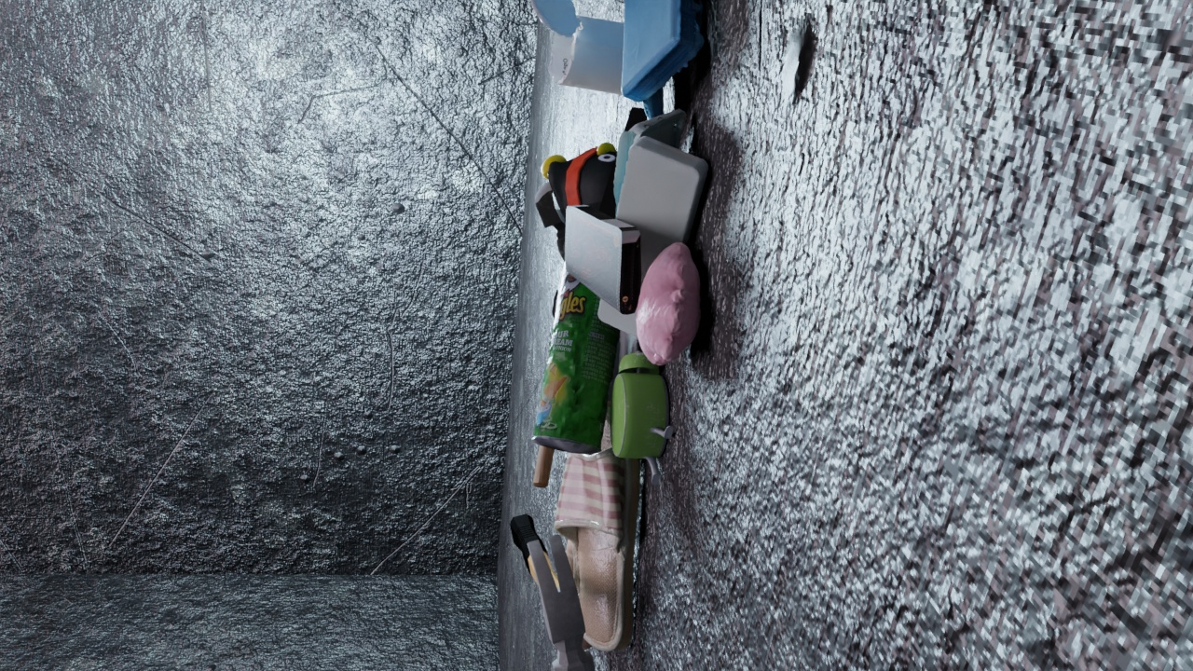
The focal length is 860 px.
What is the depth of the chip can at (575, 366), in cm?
86.9
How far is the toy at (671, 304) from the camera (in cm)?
68.8
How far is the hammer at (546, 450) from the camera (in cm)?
121.6
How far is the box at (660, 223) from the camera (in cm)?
77.7
